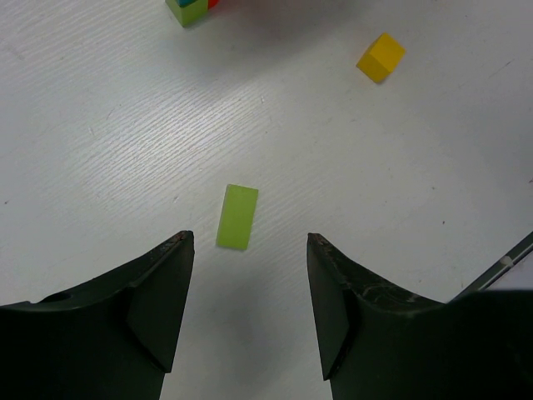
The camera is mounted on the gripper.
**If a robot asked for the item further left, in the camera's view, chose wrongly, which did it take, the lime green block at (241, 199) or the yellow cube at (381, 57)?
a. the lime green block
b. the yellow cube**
b.

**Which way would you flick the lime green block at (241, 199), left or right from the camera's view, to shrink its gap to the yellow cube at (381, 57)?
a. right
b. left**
a.

